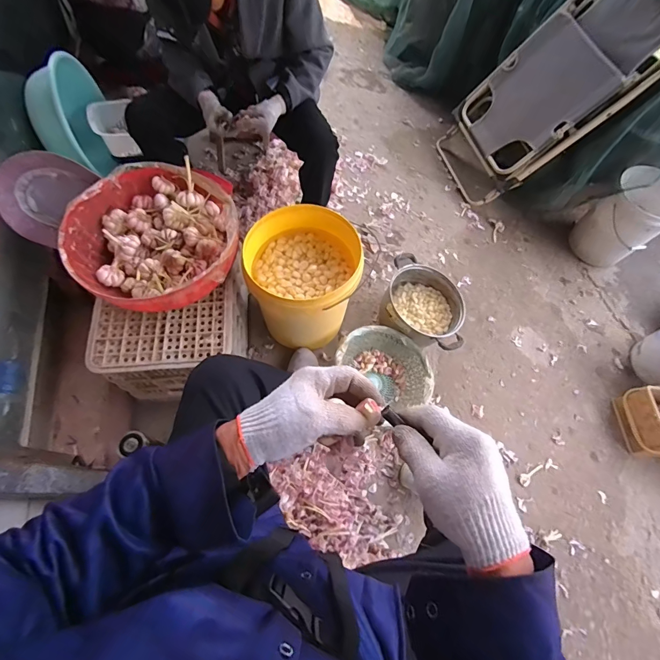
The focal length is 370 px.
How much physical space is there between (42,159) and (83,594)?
128.6cm

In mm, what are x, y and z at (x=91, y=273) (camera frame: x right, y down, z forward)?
(-686, -163, 1068)

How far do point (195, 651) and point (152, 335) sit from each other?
35.33 inches

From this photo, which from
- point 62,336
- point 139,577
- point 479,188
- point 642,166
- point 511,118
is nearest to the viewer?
point 139,577

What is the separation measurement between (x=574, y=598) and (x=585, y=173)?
189.3 cm

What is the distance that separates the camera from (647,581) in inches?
53.46

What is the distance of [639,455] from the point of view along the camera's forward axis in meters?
1.571

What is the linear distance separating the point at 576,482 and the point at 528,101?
6.114ft

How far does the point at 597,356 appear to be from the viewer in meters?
1.828

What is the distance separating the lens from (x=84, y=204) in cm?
102.9

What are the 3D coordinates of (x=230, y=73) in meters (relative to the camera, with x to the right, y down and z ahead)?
(-0.353, -0.912, 1.318)

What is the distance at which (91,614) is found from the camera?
1.008 ft

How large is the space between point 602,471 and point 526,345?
1.891ft

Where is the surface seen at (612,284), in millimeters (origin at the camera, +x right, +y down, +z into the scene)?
(1691, -275, 2222)

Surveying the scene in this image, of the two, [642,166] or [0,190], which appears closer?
[0,190]

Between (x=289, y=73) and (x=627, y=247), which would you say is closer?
(x=289, y=73)

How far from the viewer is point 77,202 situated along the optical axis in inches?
39.65

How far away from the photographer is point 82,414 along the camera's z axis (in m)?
1.131

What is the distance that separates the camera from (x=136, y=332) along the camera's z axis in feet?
3.419

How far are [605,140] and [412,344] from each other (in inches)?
56.95

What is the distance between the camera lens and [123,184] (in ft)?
3.647

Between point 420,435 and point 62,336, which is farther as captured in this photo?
point 62,336

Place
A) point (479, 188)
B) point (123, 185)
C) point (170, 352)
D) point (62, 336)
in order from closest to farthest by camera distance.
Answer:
point (170, 352), point (123, 185), point (62, 336), point (479, 188)
